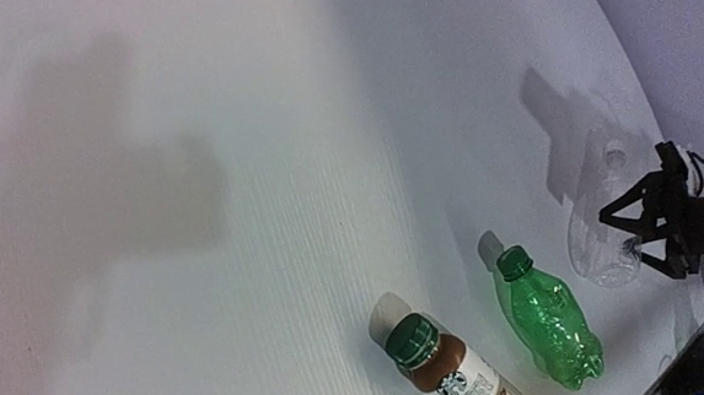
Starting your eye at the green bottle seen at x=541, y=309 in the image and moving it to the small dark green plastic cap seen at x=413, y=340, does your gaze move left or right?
Left.

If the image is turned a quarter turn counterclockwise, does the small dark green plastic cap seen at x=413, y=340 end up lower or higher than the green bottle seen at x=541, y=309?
Lower.

